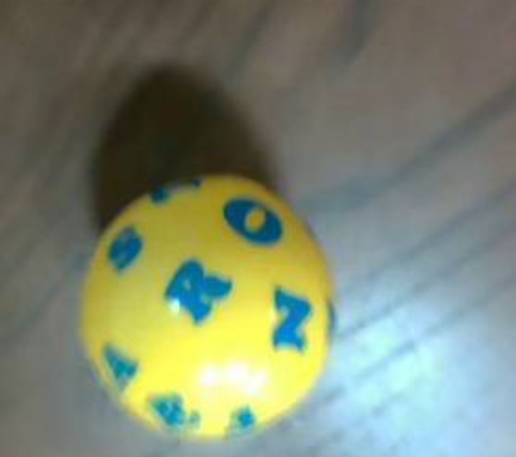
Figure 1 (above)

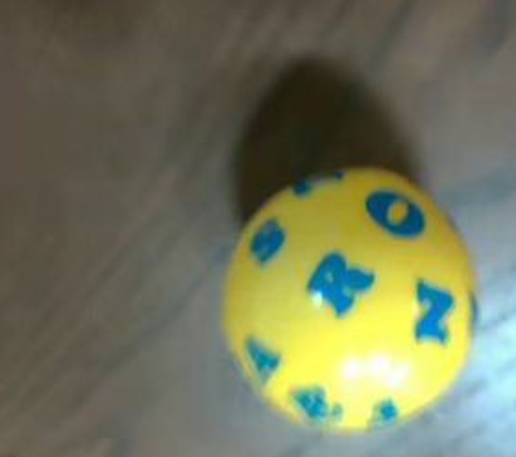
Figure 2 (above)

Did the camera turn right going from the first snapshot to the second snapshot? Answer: No.
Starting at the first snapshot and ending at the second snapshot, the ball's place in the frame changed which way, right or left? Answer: Right.
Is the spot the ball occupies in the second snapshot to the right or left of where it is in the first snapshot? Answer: Right.
